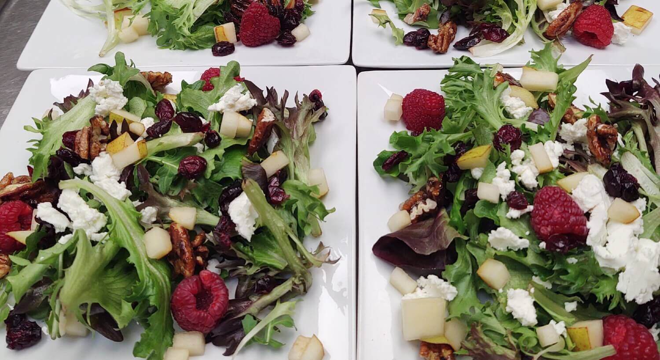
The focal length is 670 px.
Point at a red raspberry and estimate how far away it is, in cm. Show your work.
Pixel: (200, 302)
Edge pixels: (181, 328), (219, 275)
Size in the image = sqrt((219 - 181)^2 + (328 - 275)^2) = 65 px
Real size ≈ 2.3 cm
Distance = focal length * real size / size in the image = 670 * 2.3 / 65 = 23.7 cm
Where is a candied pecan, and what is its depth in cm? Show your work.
Pixel: (181, 251)
Edge pixels: (176, 222), (186, 277)
Size in the image = sqrt((186 - 176)^2 + (277 - 222)^2) = 56 px
Real size ≈ 2.0 cm
Distance = focal length * real size / size in the image = 670 * 2.0 / 56 = 23.9 cm
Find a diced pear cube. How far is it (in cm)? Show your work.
Pixel: (423, 317)
Edge pixels: (403, 329), (446, 304)
Size in the image = sqrt((446 - 403)^2 + (329 - 304)^2) = 50 px
Real size ≈ 1.7 cm
Distance = focal length * real size / size in the image = 670 * 1.7 / 50 = 22.8 cm
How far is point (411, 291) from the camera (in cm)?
24.7
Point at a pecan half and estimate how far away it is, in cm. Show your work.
Pixel: (600, 139)
Edge pixels: (595, 115), (607, 164)
Size in the image = sqrt((607 - 595)^2 + (164 - 115)^2) = 50 px
Real size ≈ 2.0 cm
Distance = focal length * real size / size in the image = 670 * 2.0 / 50 = 26.8 cm
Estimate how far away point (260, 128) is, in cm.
27.0
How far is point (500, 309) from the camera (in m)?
0.24
